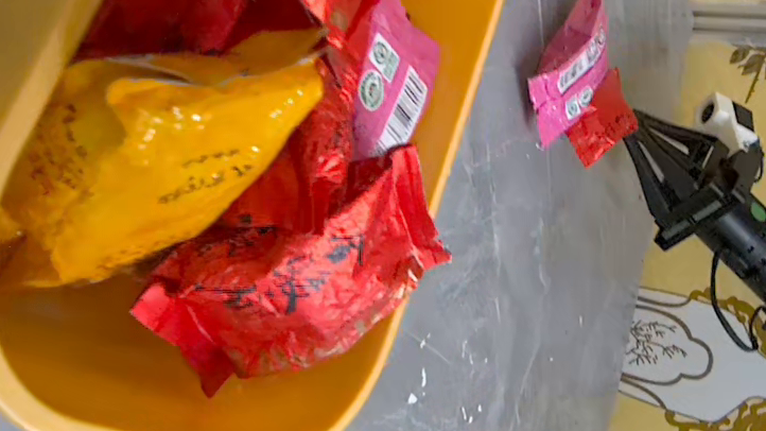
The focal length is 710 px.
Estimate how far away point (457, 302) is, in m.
0.453
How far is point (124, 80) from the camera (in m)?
0.149
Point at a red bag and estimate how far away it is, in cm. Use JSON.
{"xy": [267, 299], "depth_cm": 22.4}
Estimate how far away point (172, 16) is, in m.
0.188
